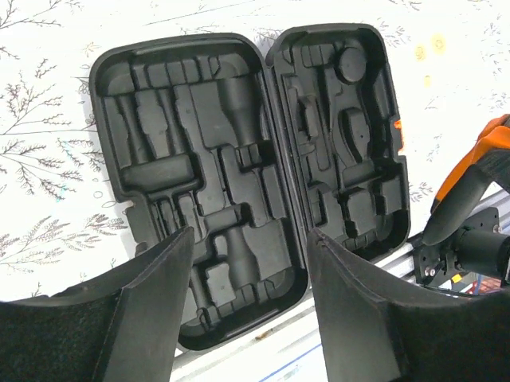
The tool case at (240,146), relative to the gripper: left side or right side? left
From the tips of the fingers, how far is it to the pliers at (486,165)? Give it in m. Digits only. 0.146
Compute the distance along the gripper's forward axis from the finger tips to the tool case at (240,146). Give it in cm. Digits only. 13.1
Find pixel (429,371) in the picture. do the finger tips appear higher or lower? higher
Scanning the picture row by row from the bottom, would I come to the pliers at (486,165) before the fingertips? no
